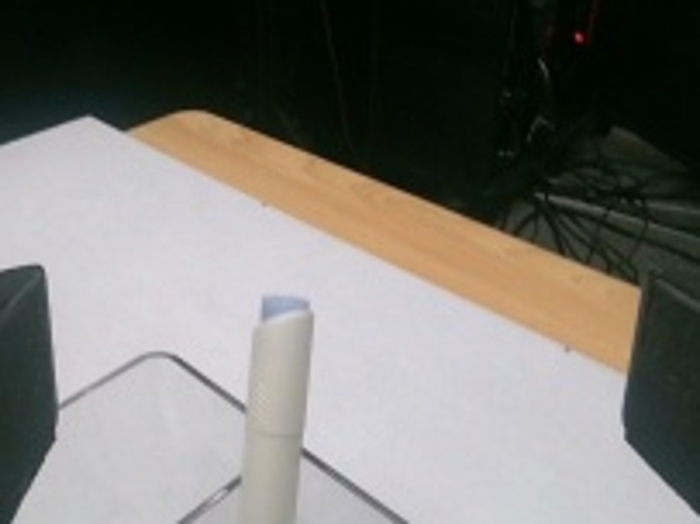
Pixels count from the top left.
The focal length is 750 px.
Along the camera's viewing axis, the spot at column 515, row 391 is 0.33 m out.
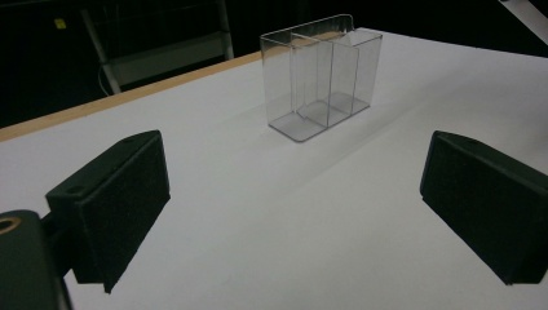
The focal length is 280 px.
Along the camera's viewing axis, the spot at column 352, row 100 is 0.33 m out.
